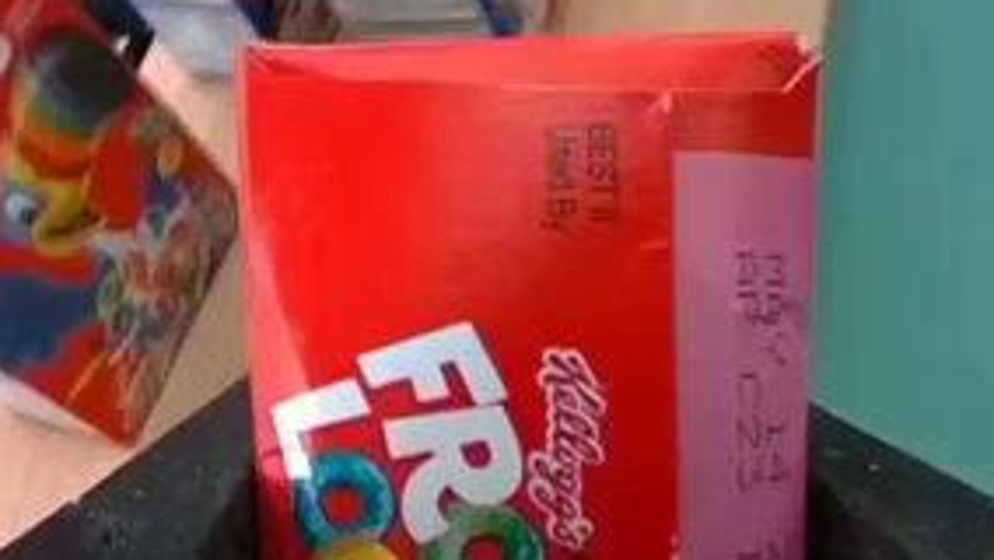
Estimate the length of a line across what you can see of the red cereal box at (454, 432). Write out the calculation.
Actual size ≈ 3.8 cm
Opposite edges: (257, 432), (803, 432)
Size in pixels = 803 − 257 = 546 px
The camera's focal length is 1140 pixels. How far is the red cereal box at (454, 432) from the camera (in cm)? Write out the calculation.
Depth = focal length × actual size / size in pixels = 1140 × 3.8 / 546 = 7.9 cm
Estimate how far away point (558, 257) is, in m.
0.075
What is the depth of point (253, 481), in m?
0.081
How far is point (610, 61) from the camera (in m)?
0.075
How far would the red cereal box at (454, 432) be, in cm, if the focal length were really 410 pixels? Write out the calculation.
Depth = focal length × actual size / size in pixels = 410 × 3.8 / 546 = 2.9 cm
